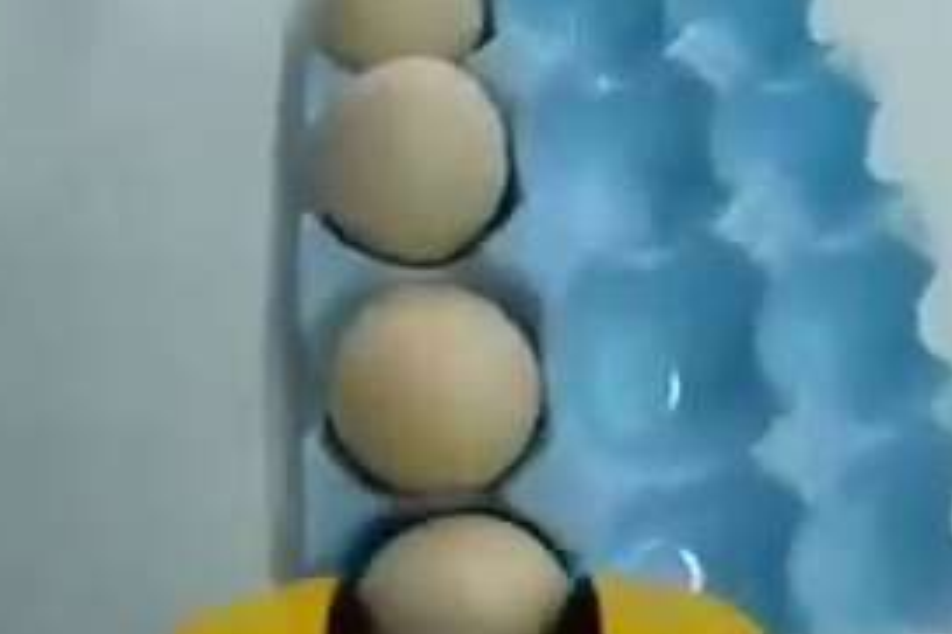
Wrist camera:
### If you crop this photo a little at a time from the bottom edge, which of the delivered egg at <467, 590> or the beige oval egg at <435, 380> gets cut off first?
The delivered egg

### If someone viewed this photo upside down, would the delivered egg at <467, 590> look higher than the beige oval egg at <435, 380> to them?
Yes

